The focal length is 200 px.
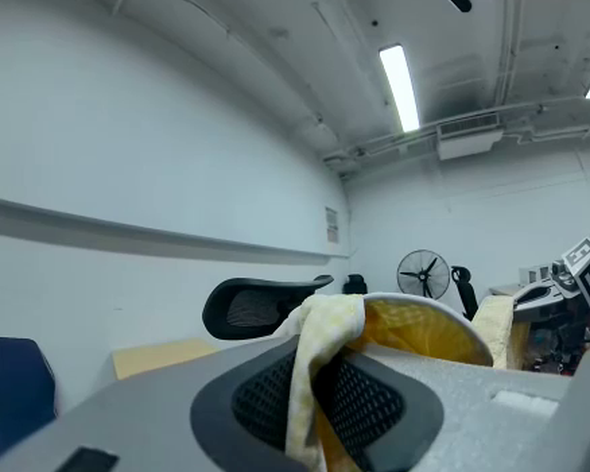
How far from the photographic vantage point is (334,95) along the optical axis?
2208 millimetres

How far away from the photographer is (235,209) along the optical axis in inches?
69.47

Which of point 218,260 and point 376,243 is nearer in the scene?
point 218,260

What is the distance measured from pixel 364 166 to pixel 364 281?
86.60 inches

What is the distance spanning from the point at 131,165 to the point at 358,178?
11.767 ft

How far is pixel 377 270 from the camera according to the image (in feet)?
11.044

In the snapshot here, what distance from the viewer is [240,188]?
6.018 feet

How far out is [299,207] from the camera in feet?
8.443

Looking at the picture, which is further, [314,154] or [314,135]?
[314,154]

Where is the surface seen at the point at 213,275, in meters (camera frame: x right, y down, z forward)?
(-0.684, 0.333, 1.648)

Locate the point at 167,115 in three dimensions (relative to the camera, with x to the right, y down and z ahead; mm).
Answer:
(-982, -904, 1289)

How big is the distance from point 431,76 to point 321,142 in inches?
68.71

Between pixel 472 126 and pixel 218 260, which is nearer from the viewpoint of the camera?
pixel 218 260

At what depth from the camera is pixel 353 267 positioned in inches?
143.75

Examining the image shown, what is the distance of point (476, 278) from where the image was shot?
7.885 ft

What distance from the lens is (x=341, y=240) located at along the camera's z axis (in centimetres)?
343.5

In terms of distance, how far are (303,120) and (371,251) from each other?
2.427 meters
